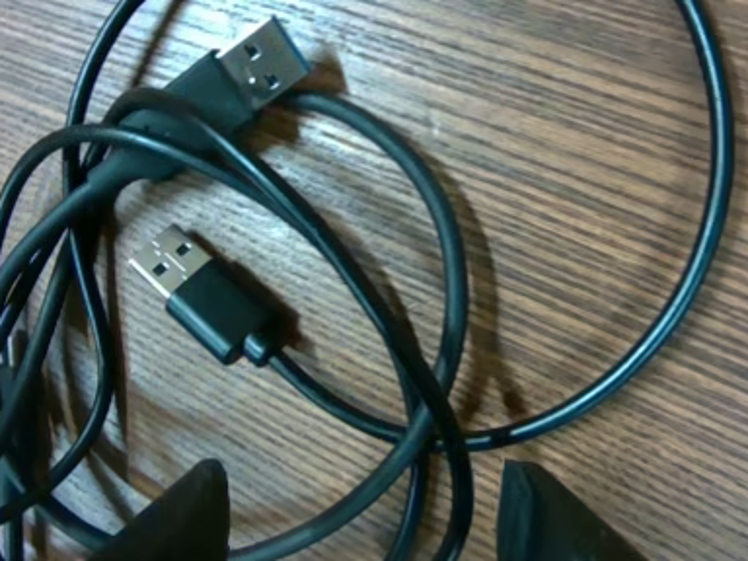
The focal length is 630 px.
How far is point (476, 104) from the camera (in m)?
0.112
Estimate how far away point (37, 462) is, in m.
0.144
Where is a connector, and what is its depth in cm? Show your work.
Pixel: (217, 306)
Edges: (183, 326), (233, 272)
Apparent size = √((233 − 183)² + (326 − 272)²) = 74 px
True size ≈ 1.4 cm
Depth = focal length × true size / apparent size = 630 × 1.4 / 74 = 11.9 cm
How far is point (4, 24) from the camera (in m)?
0.146
